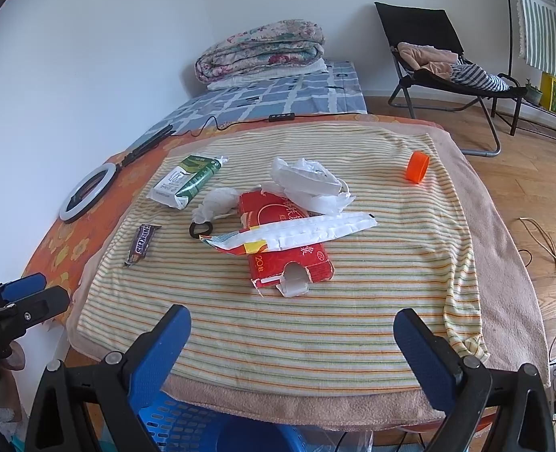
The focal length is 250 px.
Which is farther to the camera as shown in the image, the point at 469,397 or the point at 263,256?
the point at 263,256

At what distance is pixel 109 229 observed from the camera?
1.459ft

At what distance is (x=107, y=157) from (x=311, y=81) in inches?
38.03

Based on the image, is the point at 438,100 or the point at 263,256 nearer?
the point at 263,256

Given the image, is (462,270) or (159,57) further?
(159,57)

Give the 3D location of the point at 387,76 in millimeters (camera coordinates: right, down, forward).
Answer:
(790, -1122, 1456)

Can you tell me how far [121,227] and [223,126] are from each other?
420mm

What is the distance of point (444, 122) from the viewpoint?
1163 mm

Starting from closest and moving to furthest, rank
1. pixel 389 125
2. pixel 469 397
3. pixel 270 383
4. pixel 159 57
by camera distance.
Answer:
1. pixel 469 397
2. pixel 270 383
3. pixel 389 125
4. pixel 159 57

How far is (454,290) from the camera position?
7.99 inches

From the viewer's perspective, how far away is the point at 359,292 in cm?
23.4

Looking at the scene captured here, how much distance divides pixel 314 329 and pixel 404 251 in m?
0.135

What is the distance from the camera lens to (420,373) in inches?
2.76

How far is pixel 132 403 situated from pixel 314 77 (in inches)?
51.59

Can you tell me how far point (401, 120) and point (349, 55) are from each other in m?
1.305

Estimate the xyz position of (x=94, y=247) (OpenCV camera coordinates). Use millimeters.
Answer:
(-385, 41, 412)

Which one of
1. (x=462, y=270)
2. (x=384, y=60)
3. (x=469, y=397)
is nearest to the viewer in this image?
(x=469, y=397)

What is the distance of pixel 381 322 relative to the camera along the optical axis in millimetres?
208

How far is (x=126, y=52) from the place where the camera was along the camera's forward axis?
2.618ft

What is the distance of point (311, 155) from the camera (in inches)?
16.65

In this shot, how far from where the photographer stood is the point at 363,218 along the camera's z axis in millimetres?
281

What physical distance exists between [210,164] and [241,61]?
109.3 cm

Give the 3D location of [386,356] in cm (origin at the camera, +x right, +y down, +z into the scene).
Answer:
(9.7, 11.7, 18.5)
